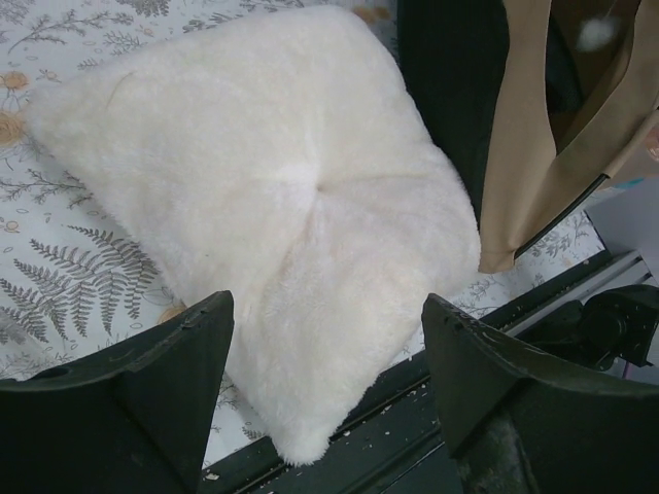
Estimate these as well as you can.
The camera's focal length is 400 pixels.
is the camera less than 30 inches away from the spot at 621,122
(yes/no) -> yes
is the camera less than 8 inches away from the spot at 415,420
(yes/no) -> no
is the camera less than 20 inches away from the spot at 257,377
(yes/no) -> yes
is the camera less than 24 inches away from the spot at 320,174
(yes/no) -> yes
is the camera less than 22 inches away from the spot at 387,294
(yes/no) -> yes
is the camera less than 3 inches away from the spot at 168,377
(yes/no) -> no
